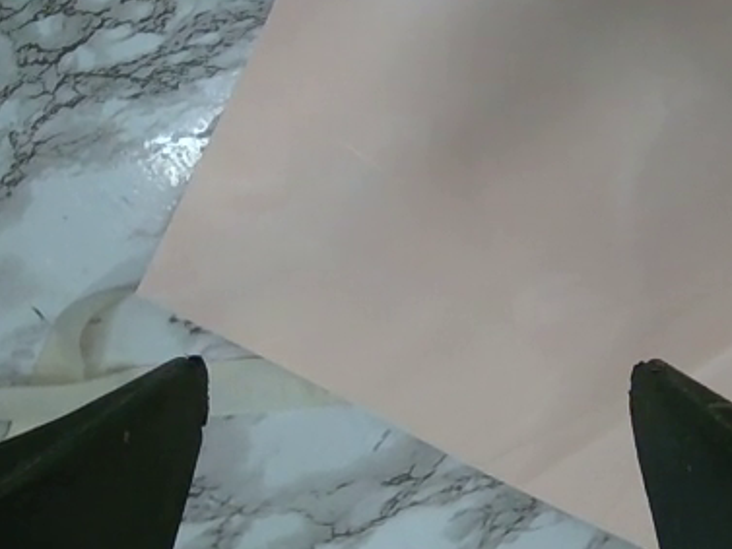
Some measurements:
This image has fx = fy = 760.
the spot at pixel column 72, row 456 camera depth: 10 centimetres.
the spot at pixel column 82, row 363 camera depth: 34 centimetres.
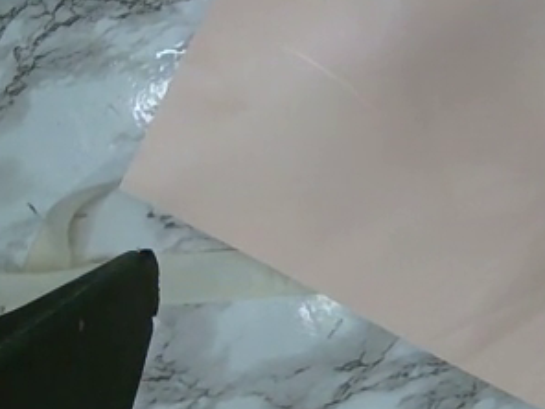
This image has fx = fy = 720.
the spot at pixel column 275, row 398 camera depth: 37 centimetres.
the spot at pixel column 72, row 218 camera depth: 36 centimetres.
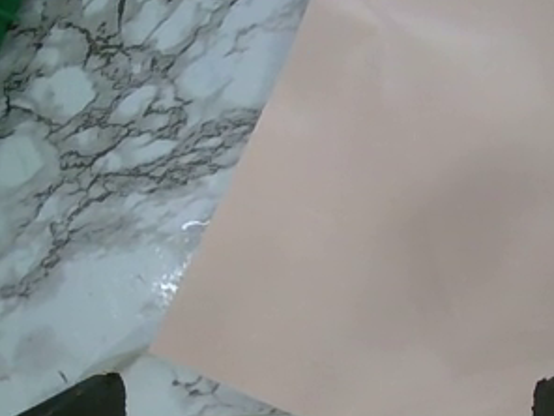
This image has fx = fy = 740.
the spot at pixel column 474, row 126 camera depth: 33 centimetres.
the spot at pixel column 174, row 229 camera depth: 35 centimetres.
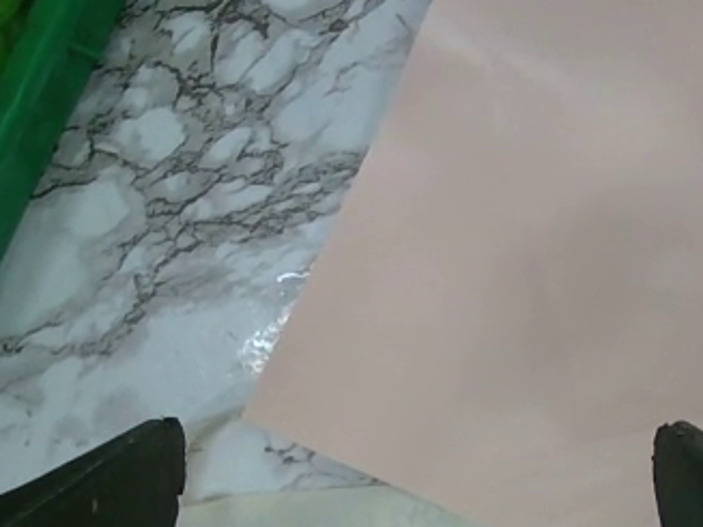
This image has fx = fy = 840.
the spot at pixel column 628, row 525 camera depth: 35 centimetres.
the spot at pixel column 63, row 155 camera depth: 39 centimetres.
